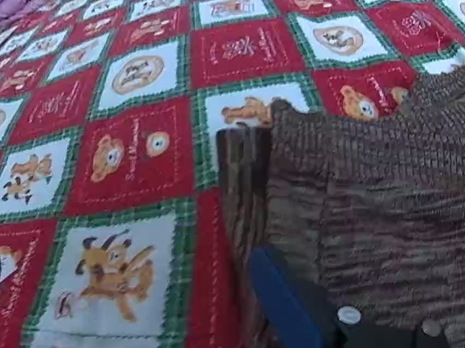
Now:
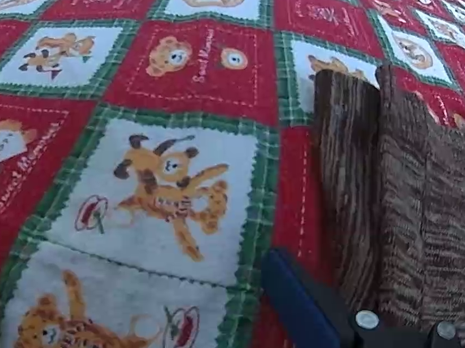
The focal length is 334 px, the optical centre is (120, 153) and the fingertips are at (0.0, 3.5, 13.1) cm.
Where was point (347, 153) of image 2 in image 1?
[246, 204]
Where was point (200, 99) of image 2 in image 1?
[132, 196]
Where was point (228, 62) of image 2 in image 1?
[152, 150]
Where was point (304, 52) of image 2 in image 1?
[217, 107]
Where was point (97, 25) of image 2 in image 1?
[51, 140]
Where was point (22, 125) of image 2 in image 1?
[11, 249]
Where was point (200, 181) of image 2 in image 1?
[134, 264]
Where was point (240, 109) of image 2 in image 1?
[163, 192]
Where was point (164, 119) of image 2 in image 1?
[107, 219]
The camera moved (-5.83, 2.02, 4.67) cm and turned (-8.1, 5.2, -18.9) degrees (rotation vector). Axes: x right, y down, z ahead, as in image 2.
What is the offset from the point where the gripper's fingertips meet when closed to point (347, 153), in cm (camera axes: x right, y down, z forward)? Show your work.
Match in image 1: (246, 204)
Lens distortion: too large to triangulate
Depth ≈ 11.7 cm
Right of the camera ≈ 9.5 cm
Down from the camera ≈ 0.0 cm
From the fingertips = (right, down, depth) − fingertips = (9.5, 0.0, 11.7) − (0.0, 3.5, 13.1) = (9.5, -3.5, -1.4) cm
Between the fingers? no
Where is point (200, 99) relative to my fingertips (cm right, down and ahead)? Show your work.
Match in image 1: (132, 196)
Lens distortion: small
With the camera's turn undone = (132, 196) rotated by (8.1, -5.2, 18.9) degrees = (95, 146)
Disparity in x = 95 − 200 = -105 px
Pixels from centre = 95 − 120 = -25 px
Depth = (focal length × move right − pixels from centre × move ahead) ÷ disparity = (334 × (-5.83) − (-25) × 4.67) ÷ (-105) = (-1947.22 − (-116.75)) ÷ (-105) = -1830.47 ÷ (-105) = 17.4 cm
Right of the camera ≈ 4.3 cm
Down from the camera ≈ -2.9 cm
From the fingertips = (right, down, depth) − fingertips = (4.3, -2.9, 17.4) − (0.0, 3.5, 13.1) = (4.3, -6.4, 4.3) cm
Between the fingers? no
